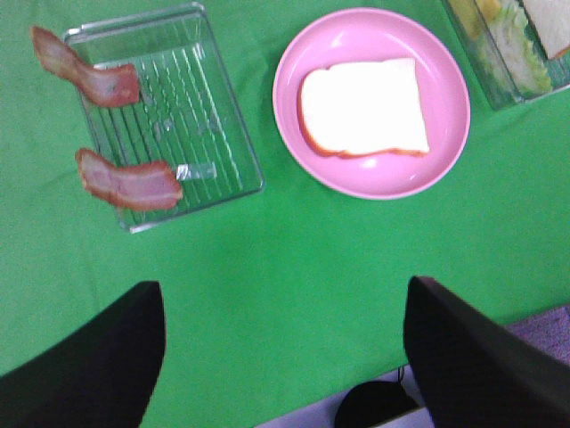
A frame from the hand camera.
What's the depth of the plate at pixel x=359, y=33 in this frame? I need it in centimetres. A rough figure will do. Digits only.

48

What's the depth of the bacon at pixel x=111, y=86 in this frame? I need it in centimetres. A rough figure will do. Digits only.

44

How far to the left or right of where the gripper is pointing is the bacon at pixel x=111, y=86? I need it in centimetres. A rough figure will do.

16 to the left

Operator question: how far should I jog the arm left/right and up/down to center on the plate at pixel x=359, y=33? I need it in centimetres. A rough figure will do.

9 to the right; 7 up

